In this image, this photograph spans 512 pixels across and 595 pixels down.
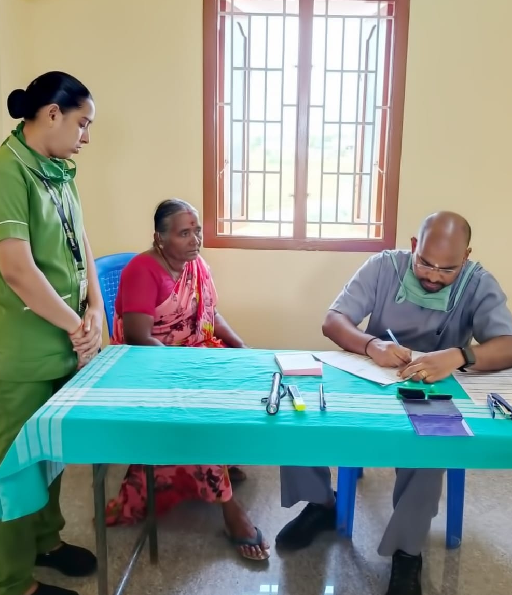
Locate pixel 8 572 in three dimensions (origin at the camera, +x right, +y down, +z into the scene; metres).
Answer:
(-0.67, 0.74, 1.55)

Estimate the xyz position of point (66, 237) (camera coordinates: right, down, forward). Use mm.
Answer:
(-515, -164, 1562)

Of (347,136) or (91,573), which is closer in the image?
(91,573)

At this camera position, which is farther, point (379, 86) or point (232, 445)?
point (379, 86)

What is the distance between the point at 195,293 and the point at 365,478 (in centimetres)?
105

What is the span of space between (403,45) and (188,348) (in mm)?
1765

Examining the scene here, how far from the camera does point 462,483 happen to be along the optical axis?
1.90m

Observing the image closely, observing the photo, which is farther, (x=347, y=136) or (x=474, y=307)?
(x=347, y=136)

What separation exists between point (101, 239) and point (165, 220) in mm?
779

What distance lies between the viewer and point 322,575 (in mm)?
1797

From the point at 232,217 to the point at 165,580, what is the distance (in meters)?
1.75

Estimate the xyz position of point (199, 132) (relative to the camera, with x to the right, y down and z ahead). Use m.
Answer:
(-0.27, -0.78, 2.71)

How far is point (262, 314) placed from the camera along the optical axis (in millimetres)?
2880

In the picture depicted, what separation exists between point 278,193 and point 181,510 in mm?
1562

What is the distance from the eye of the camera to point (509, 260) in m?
2.82

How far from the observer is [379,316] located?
1.97 meters

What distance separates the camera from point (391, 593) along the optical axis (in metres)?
1.68

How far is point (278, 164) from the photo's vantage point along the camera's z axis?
2.86 m

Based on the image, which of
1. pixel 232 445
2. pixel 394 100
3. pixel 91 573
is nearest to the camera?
pixel 232 445

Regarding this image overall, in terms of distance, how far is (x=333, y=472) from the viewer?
246 cm

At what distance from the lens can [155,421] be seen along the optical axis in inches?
49.6

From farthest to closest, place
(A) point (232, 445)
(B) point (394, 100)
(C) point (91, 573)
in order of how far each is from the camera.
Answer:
(B) point (394, 100) > (C) point (91, 573) > (A) point (232, 445)

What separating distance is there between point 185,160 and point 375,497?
171 cm
